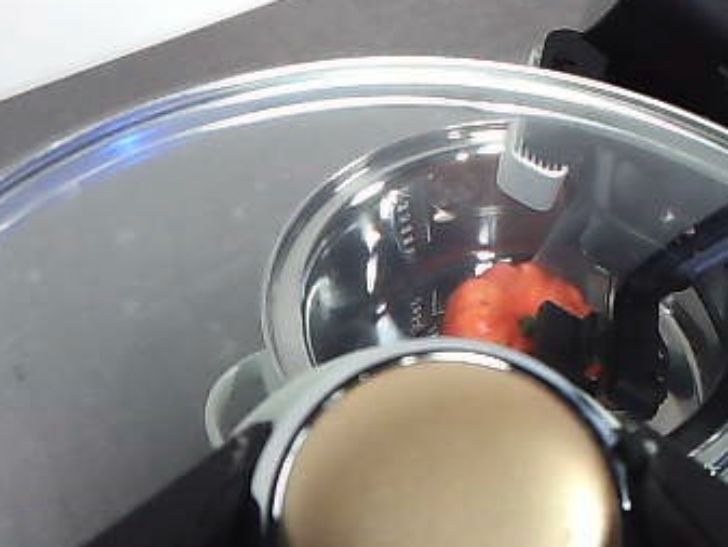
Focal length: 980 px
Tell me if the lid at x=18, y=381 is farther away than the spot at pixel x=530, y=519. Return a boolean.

True

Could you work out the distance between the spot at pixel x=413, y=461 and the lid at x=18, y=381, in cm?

Roughly 10.8cm in a straight line.

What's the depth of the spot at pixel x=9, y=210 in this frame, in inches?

Depth: 7.5in.

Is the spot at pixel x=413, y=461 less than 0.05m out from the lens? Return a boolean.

False

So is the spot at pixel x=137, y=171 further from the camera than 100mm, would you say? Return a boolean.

True

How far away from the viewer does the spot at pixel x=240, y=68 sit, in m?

Around 0.841m.

